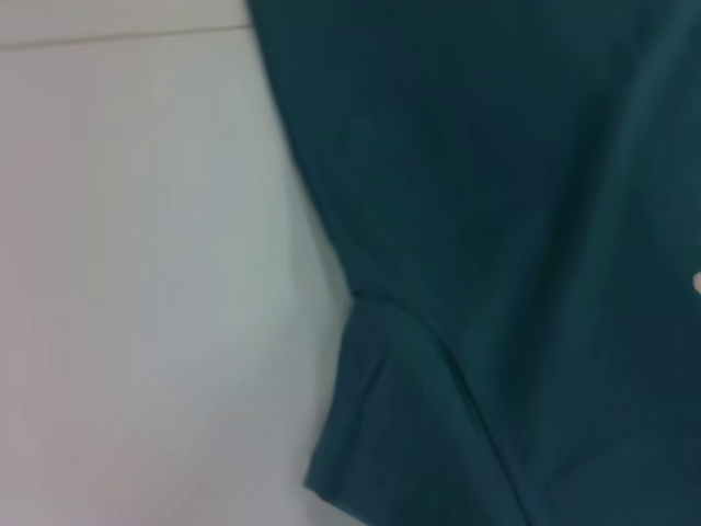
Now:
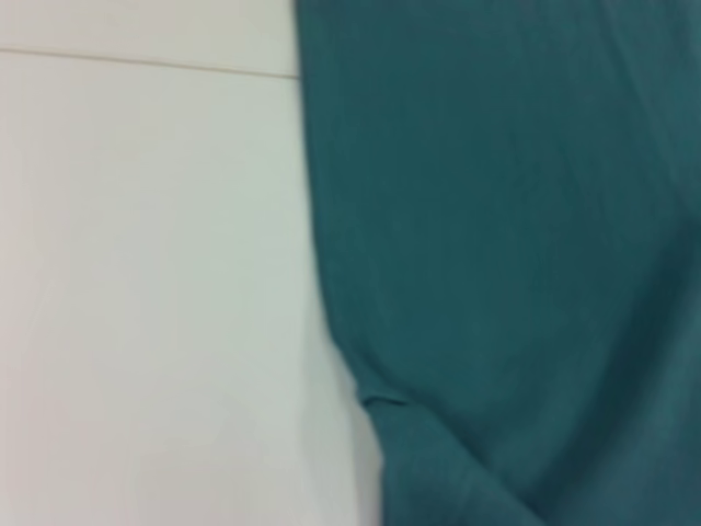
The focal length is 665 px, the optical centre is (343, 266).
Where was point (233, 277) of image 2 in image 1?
[249, 209]
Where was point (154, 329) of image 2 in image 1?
[198, 262]
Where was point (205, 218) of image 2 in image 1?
[211, 163]
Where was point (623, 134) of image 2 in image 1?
[538, 25]
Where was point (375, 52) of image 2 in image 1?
out of view
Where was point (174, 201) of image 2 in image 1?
[181, 153]
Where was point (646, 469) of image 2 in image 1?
[598, 292]
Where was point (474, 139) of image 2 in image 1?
[418, 52]
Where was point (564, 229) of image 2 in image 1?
[505, 117]
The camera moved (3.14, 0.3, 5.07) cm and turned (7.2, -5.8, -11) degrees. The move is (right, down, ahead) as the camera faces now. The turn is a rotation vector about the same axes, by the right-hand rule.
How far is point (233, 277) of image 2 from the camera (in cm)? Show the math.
Same point in image 1: (249, 209)
Lens distortion: small
With the camera's turn undone = (249, 209) rotated by (-7.2, 5.8, 11) degrees = (321, 282)
Parallax in x = 321 - 233 = 88 px
Pixels from centre = 321 - 343 = -22 px
Depth = (focal length * move right - pixels from centre * move ahead) / parallax = (665 * 3.14 - (-22) * 5.07) / 88 = (2088.1 - (-111.54)) / 88 = 2199.64 / 88 = 25.0 cm
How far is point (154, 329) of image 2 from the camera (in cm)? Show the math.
Same point in image 1: (198, 262)
Lens distortion: small
With the camera's turn undone = (198, 262) rotated by (-7.2, 5.8, 11) degrees = (262, 324)
Parallax in x = 262 - 154 = 108 px
Pixels from centre = 262 - 343 = -81 px
Depth = (focal length * move right - pixels from centre * move ahead) / parallax = (665 * 3.14 - (-81) * 5.07) / 108 = (2088.1 - (-410.67)) / 108 = 2498.77 / 108 = 23.1 cm
